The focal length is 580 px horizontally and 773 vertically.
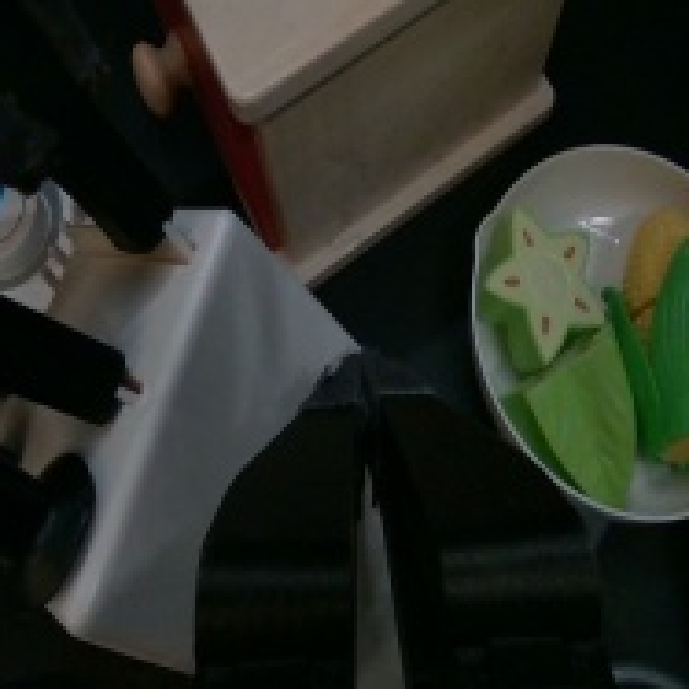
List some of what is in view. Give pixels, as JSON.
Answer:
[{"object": "cleaver", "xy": [23, 351]}]

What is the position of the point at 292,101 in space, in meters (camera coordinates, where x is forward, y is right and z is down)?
(0.182, -0.016, -0.058)

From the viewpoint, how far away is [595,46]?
11.75 inches

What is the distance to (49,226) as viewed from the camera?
0.255 m

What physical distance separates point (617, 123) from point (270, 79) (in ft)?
0.646

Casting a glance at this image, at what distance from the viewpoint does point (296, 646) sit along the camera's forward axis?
2.82 inches

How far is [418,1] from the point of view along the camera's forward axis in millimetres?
176

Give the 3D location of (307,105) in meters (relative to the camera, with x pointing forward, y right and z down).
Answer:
(0.189, -0.012, -0.059)

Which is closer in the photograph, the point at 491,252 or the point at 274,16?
the point at 274,16

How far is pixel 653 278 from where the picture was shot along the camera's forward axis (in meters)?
0.226

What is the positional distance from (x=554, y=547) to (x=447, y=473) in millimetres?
19

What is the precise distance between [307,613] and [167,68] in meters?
0.203

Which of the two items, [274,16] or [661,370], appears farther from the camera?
[661,370]

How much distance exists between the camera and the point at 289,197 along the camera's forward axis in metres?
0.222

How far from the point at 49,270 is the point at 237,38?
0.144m

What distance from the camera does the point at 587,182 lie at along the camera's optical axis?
0.831ft

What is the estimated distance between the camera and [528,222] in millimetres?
236
